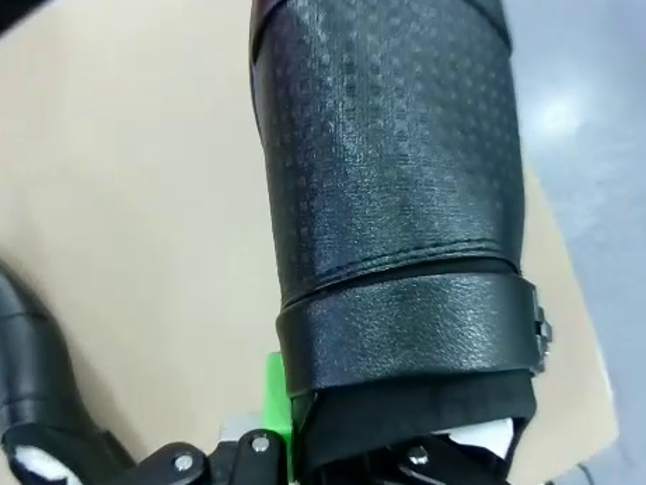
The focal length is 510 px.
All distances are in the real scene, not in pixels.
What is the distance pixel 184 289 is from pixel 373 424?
0.321 meters

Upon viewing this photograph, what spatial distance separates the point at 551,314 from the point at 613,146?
3.654 ft

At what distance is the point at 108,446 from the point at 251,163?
26.3 cm

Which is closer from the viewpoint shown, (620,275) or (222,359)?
(222,359)

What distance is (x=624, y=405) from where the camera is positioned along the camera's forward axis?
1301mm

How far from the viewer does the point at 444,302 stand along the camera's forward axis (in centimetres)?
9.9

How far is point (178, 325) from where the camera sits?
1.307 feet

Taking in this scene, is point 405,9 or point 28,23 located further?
point 28,23

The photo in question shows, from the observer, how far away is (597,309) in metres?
1.284

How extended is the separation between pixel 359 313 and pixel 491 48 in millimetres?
74

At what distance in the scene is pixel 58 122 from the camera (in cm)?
38.4

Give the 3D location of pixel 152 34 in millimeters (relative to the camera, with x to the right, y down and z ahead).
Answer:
(-138, -171, 377)

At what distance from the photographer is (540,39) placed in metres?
1.243

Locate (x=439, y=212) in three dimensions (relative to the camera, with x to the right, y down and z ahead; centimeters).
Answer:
(2.5, -0.6, 10.6)

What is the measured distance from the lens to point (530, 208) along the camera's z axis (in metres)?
0.390

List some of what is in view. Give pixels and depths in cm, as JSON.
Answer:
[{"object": "shoe", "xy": [21, 373], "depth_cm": 34.0}]

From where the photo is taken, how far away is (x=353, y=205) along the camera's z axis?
0.356 ft

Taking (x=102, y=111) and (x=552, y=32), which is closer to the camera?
(x=102, y=111)
